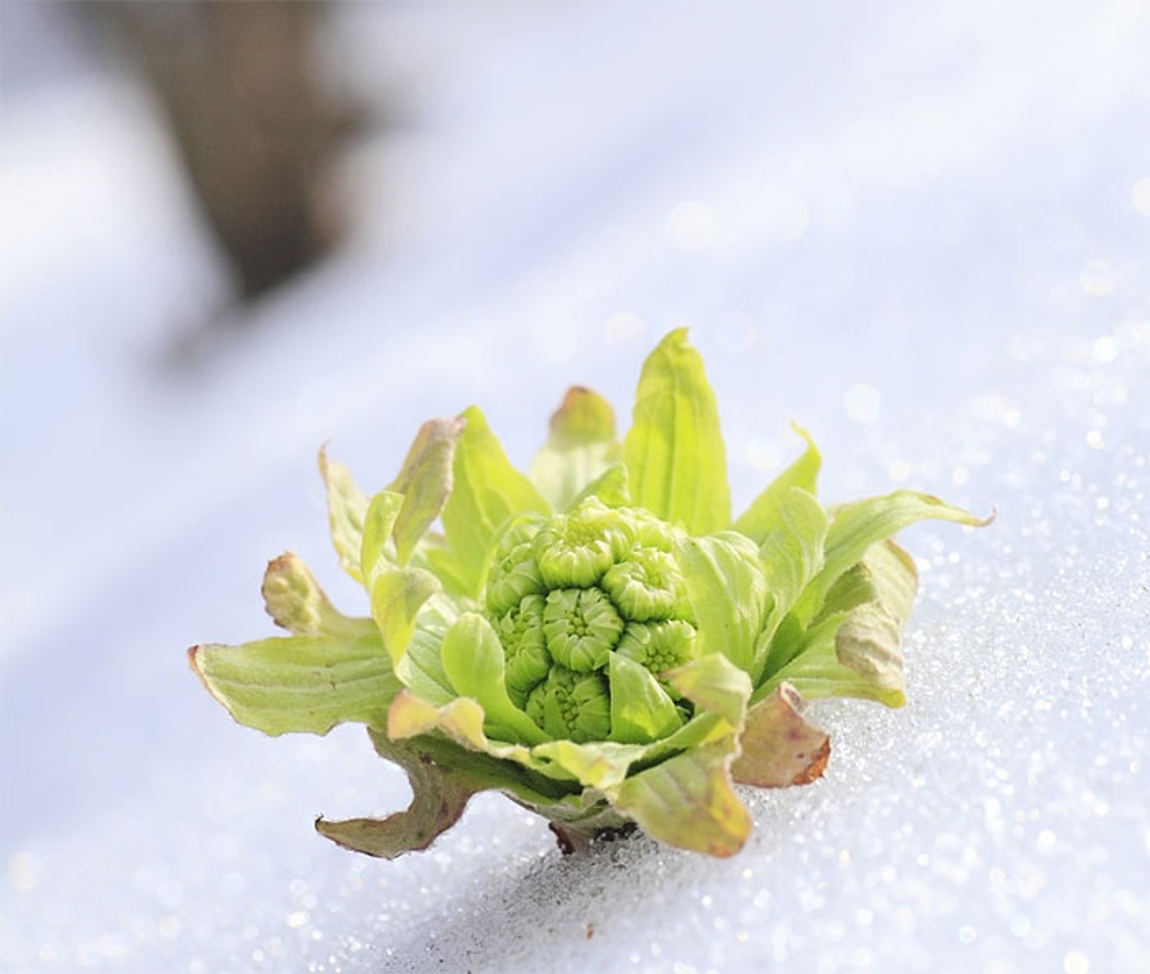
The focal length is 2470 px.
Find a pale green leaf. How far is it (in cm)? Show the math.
Position in the image: (299, 680)
Opposite edges: (193, 669), (400, 685)
Size in pixels = √((400 − 193)² + (685 − 669)²) = 208 px
True size ≈ 2.1 cm
Distance = focal length × true size ÷ size in pixels = 2470 × 2.1 ÷ 208 = 24.9 cm
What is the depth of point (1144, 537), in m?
0.260
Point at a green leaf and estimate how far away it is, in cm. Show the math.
Position in the image: (441, 795)
Opposite edges: (316, 822), (556, 782)
Size in pixels = √((556 − 316)² + (822 − 782)²) = 243 px
True size ≈ 2.4 cm
Distance = focal length × true size ÷ size in pixels = 2470 × 2.4 ÷ 243 = 24.4 cm
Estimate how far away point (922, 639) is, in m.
0.265
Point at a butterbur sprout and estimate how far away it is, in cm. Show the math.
Position in the image: (584, 620)
Opposite edges: (196, 666), (984, 521)
Size in pixels = √((984 − 196)² + (666 − 521)²) = 801 px
True size ≈ 8.0 cm
Distance = focal length × true size ÷ size in pixels = 2470 × 8.0 ÷ 801 = 24.7 cm
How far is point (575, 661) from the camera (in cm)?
24.2
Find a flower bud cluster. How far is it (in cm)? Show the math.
Position in the image: (585, 611)
Opposite edges: (546, 730), (621, 508)
Size in pixels = √((621 − 546)² + (730 − 508)²) = 234 px
True size ≈ 2.3 cm
Distance = focal length × true size ÷ size in pixels = 2470 × 2.3 ÷ 234 = 24.3 cm
